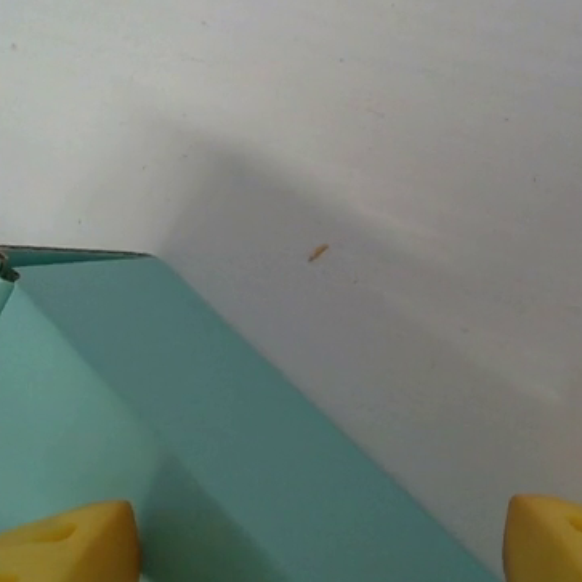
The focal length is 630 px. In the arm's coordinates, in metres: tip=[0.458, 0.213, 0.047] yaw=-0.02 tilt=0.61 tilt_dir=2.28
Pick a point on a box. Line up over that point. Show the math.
Box: pixel (87, 380)
Where the gripper would land: (319, 528)
Offset right in the image ≈ -0.033 m
Offset up in the image ≈ 0.022 m
Image right, in the arm's axes = (cos(yaw), sin(yaw)) = (cos(-0.02), sin(-0.02)) = (1.000, -0.020)
Image up, in the arm's axes = (-sin(yaw), cos(yaw)) = (0.020, 1.000)
Move = offset right × image right + offset up × image up = -0.033 × (1.000, -0.020) + 0.022 × (0.020, 1.000) = (-0.033, 0.023) m
Goal = tip + move = (0.458, 0.213) + (-0.033, 0.023) = (0.425, 0.236) m
Distance to move = √((-0.033)² + 0.023²) = 0.040 m
Lined up to begin with (within 0.02 m)? 0.040 ≥ 0.02, so no
